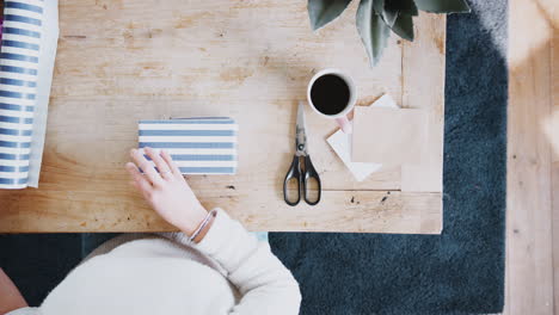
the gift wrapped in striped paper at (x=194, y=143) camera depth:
1070 mm
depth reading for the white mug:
1027 mm
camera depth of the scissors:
1107 mm
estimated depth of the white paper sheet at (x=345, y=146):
1105 mm
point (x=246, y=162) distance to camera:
1114 mm
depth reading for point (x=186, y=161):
1074 mm
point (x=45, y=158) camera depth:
1110 mm
